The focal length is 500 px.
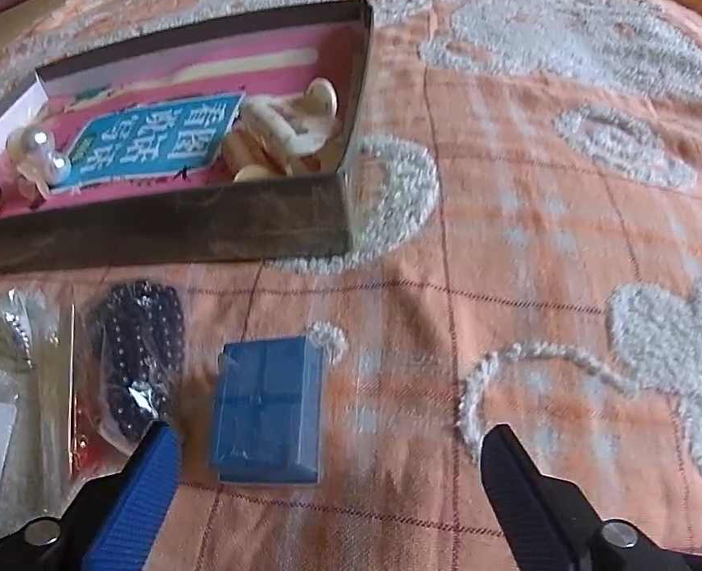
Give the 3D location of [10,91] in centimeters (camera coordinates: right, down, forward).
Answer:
(-28.6, -16.9, 33.0)

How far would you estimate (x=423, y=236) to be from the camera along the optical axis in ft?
0.636

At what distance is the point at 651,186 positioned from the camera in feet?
0.661

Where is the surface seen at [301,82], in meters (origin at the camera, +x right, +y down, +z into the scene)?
(-0.031, -0.132, 0.307)

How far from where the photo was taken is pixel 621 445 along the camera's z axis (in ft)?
0.432

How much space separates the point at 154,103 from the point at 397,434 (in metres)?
0.286

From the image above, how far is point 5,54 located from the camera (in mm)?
548

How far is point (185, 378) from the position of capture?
0.572ft

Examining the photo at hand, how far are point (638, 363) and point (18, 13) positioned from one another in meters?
1.534

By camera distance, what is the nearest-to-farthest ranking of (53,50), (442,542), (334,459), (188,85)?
1. (442,542)
2. (334,459)
3. (188,85)
4. (53,50)

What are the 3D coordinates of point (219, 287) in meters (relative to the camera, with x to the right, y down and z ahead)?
(-0.054, 0.000, 0.199)

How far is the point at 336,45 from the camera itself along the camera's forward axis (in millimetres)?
334

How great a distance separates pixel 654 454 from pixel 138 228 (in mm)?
208

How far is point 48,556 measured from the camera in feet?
0.202

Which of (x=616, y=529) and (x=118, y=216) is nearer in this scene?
(x=616, y=529)

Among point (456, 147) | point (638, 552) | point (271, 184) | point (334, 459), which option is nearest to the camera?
point (638, 552)

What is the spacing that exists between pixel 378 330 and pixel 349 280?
0.026 meters

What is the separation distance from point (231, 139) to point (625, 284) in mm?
189

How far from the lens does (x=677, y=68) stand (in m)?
0.281

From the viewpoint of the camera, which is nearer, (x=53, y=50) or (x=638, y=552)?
(x=638, y=552)

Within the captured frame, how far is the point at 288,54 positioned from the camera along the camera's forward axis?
33.8cm

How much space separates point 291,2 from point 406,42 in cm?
18.8

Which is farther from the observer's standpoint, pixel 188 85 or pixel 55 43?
pixel 55 43
